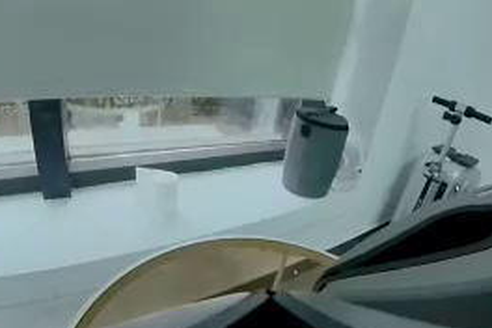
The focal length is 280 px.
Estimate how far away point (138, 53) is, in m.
0.641
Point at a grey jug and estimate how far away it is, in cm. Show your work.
Position in the image: (314, 150)
Opposite edges: (287, 143), (342, 157)
Apparent size = sqrt((342 - 287)^2 + (157 - 143)^2) = 57 px
Actual size: about 19.5 cm
Depth = focal length * actual size / apparent size = 280 * 19.5 / 57 = 95.8 cm
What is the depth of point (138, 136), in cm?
96.2
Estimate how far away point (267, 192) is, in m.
0.978
